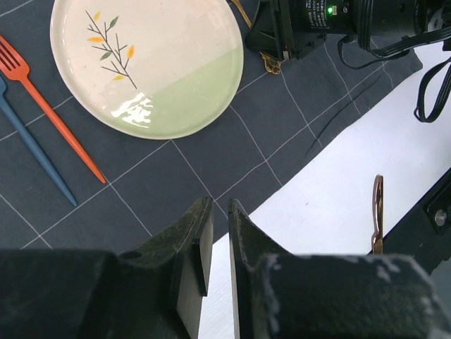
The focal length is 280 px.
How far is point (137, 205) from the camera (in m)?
0.322
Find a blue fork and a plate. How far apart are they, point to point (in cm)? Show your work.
Blue fork: pixel (29, 140), depth ≈ 27.8 cm
Plate: pixel (153, 67), depth ≈ 31.6 cm
Offset in the image plane ≈ 14.7 cm
Depth offset = 31.6 − 27.8 = 3.8 cm
Total distance = √(offset in the image plane² + depth offset²) = √(14.7² + 3.8²) = 15.2 cm
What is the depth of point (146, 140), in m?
0.321
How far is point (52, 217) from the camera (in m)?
0.291
